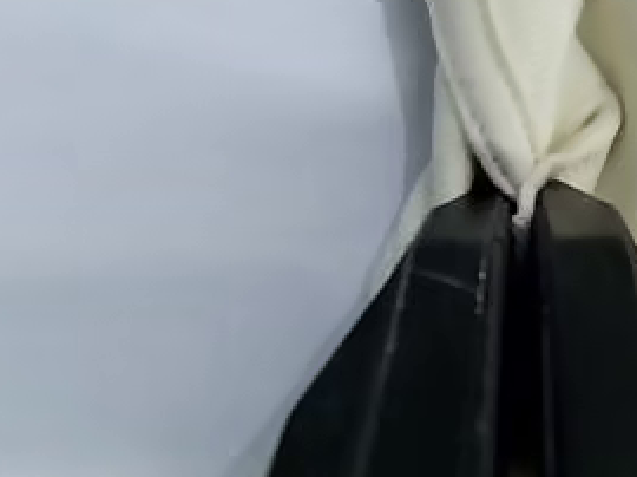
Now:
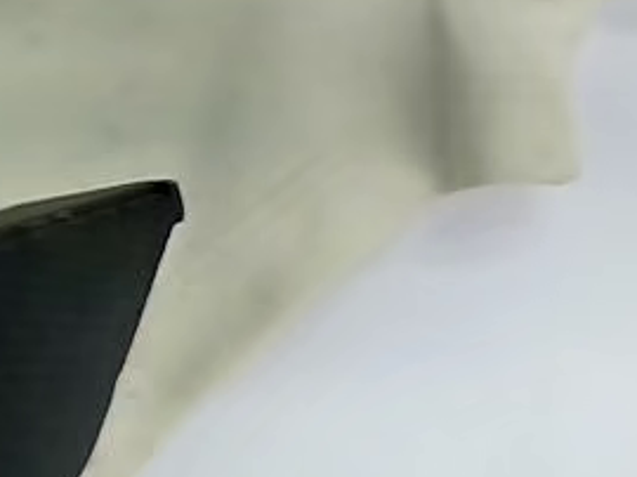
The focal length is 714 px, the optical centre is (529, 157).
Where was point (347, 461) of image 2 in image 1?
out of view
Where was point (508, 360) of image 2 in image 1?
out of view
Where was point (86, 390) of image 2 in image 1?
on the gripper
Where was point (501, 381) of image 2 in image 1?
out of view
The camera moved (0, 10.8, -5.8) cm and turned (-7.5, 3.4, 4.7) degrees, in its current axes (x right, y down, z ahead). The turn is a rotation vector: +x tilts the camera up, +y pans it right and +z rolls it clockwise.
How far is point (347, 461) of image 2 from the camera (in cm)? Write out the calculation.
In image 1: out of view, so can't triangulate
Depth by eye ~ 13.3 cm
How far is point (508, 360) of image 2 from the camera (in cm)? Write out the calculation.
In image 1: out of view, so can't triangulate
Depth by eye ~ 14.5 cm
